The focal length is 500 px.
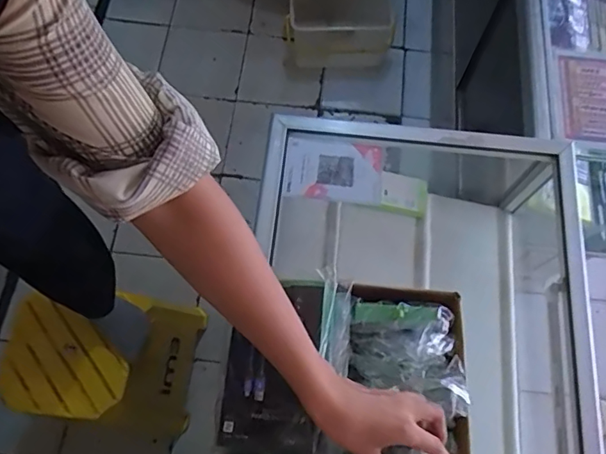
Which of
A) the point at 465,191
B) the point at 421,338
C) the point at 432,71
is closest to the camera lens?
the point at 421,338

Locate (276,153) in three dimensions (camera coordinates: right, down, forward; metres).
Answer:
(-0.043, -0.120, 0.818)

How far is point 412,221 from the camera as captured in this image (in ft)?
3.162

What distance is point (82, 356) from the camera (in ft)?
3.608

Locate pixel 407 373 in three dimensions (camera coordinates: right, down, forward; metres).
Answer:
(0.106, 0.149, 0.515)

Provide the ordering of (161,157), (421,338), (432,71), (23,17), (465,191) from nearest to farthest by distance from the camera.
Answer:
(23,17) < (161,157) < (421,338) < (465,191) < (432,71)

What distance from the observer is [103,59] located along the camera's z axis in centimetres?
27.9

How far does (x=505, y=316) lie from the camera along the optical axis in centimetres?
97.2

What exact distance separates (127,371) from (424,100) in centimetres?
129.5

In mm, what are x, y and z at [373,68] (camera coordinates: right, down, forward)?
(253, -568, 1776)

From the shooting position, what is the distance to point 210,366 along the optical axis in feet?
5.000

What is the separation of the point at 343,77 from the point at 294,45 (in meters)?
0.224

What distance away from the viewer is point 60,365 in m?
1.093

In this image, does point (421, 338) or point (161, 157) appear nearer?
point (161, 157)

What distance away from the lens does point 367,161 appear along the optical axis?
0.810 metres

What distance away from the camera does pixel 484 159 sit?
37.86 inches

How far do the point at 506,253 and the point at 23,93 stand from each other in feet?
3.020

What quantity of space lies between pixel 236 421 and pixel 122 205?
0.839 feet

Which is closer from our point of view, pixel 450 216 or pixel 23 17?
pixel 23 17

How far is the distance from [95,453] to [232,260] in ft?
4.401

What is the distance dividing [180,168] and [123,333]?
89.1 cm

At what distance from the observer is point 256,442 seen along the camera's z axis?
46.5 centimetres

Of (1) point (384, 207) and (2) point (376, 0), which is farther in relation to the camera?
(2) point (376, 0)
